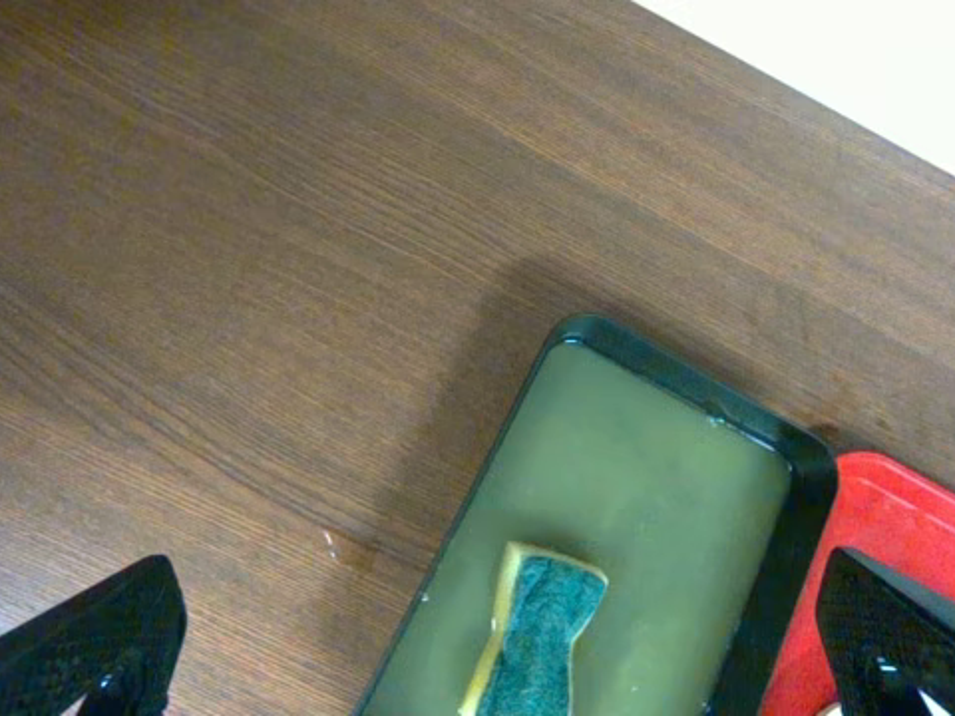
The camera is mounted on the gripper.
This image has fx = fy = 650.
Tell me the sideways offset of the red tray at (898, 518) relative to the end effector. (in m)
0.251 m to the right

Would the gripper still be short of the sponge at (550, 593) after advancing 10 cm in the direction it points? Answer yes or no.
Yes

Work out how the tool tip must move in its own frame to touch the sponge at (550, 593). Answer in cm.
2.4 cm to the right, 18.9 cm down, 18.1 cm forward

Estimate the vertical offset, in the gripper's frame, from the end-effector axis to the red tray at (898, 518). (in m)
0.199 m down

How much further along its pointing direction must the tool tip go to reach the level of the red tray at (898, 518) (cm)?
25.3 cm

